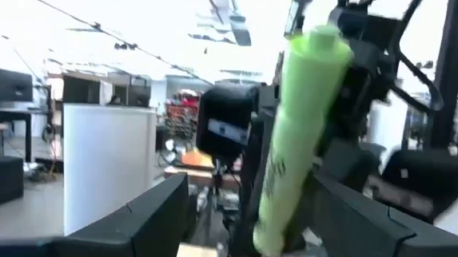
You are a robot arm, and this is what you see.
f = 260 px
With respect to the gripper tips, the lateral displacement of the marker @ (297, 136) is 14 mm right.
